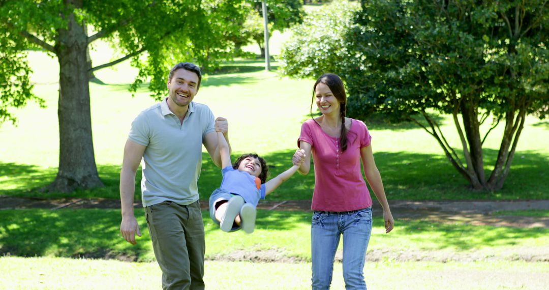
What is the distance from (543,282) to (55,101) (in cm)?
3528

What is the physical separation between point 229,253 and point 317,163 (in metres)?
5.10

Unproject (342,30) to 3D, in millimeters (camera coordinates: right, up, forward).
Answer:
(2421, 4041, 22438)

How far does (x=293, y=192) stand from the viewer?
16016 mm

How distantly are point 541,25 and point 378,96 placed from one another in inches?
152

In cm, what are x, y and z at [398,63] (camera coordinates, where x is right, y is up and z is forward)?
(282, 185, 1438)

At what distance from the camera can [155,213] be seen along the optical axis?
4.62 metres

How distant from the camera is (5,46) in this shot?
46.7ft

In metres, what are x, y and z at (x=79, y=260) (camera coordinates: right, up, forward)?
(-2.74, -1.62, 8.92)

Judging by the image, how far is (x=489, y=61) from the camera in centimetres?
1352

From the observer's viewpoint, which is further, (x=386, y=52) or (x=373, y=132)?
(x=373, y=132)

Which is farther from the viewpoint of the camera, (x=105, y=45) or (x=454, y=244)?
(x=105, y=45)

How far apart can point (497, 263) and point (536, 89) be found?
594 centimetres

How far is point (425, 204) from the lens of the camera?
46.7ft

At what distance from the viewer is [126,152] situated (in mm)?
4590

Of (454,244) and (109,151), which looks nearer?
(454,244)

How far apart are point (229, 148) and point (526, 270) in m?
4.64

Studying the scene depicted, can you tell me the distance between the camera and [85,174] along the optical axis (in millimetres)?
15414

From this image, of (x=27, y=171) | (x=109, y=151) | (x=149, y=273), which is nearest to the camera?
(x=149, y=273)

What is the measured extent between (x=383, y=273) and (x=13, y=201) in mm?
10301

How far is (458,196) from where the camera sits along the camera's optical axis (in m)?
15.2

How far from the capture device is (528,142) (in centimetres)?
2361

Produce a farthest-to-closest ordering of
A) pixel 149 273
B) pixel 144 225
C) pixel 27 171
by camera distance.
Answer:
pixel 27 171 → pixel 144 225 → pixel 149 273
